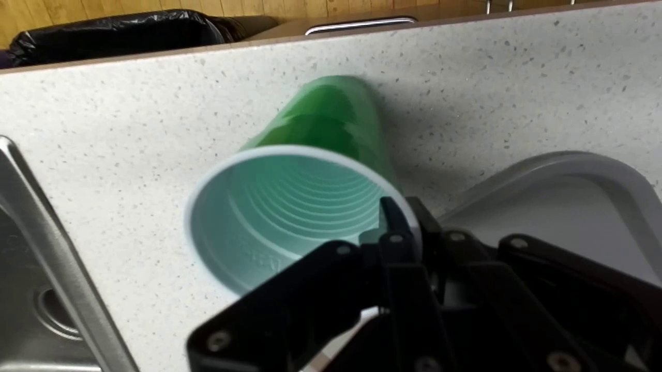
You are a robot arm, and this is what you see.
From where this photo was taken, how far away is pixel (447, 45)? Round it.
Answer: 0.22 metres
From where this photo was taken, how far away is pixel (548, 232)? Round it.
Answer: 0.27 metres
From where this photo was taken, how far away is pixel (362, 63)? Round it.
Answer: 0.23 metres
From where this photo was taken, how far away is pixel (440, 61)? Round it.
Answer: 0.23 metres
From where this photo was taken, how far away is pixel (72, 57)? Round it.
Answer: 0.63 metres
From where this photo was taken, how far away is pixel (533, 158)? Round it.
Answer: 0.25 metres
